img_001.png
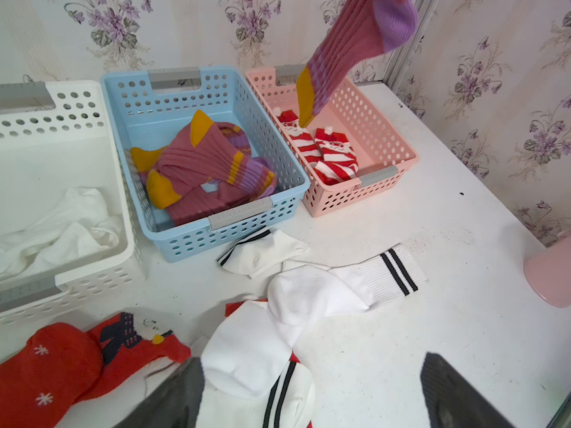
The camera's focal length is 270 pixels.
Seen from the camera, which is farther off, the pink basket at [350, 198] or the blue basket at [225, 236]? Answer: the pink basket
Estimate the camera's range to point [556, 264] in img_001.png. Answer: 38.8 centimeters
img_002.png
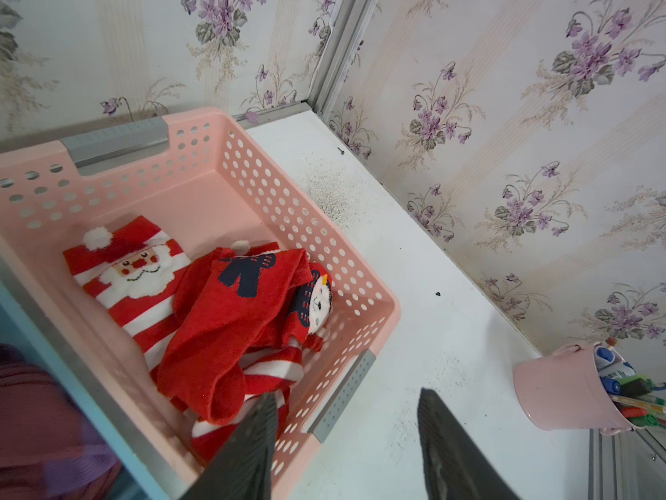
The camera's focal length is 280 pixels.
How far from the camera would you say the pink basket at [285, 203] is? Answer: 33.0 centimeters
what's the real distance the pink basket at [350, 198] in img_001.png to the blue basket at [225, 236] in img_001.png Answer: 21.2 centimeters
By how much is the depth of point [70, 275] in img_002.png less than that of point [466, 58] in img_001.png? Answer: 34.0 centimeters
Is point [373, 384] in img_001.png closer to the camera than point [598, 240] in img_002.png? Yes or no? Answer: yes
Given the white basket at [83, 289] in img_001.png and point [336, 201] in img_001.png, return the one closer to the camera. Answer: the white basket at [83, 289] in img_001.png
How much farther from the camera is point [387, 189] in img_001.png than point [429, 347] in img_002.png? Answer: 11.4 centimeters
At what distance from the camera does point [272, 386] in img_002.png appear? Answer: 25.1 centimeters
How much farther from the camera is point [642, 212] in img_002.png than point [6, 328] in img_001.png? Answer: 5.6 centimeters
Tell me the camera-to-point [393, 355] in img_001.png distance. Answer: 33.7 centimeters
